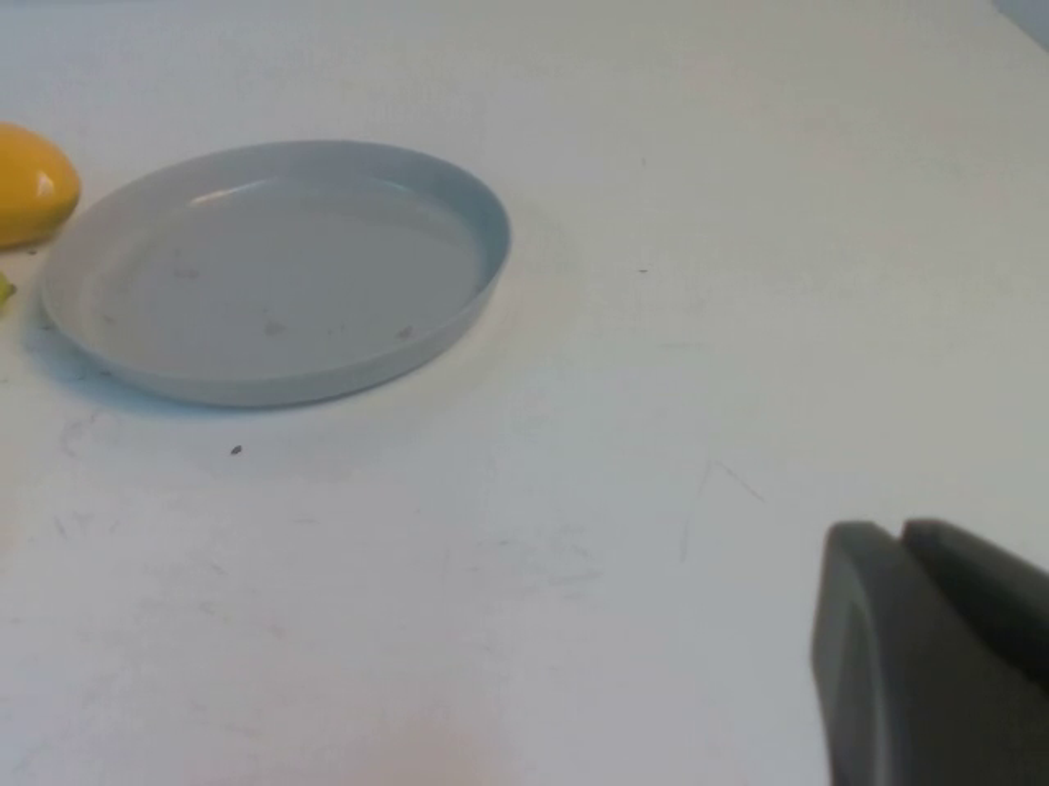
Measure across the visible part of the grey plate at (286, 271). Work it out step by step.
Physical size ≈ 18.7 cm
Edge pixels: (42, 283), (502, 265)
Size in the image = √((502 - 42)² + (283 - 265)²) = 460 px
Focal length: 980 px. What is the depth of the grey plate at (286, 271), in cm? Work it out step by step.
Depth = focal length · physical size / size in the image = 980 · 18.7 / 460 = 39.8 cm
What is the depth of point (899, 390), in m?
0.371
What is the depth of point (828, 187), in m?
0.494
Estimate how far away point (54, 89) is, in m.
0.579
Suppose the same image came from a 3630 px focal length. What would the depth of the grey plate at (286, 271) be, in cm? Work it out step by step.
Depth = focal length · physical size / size in the image = 3630 · 18.7 / 460 = 147.6 cm
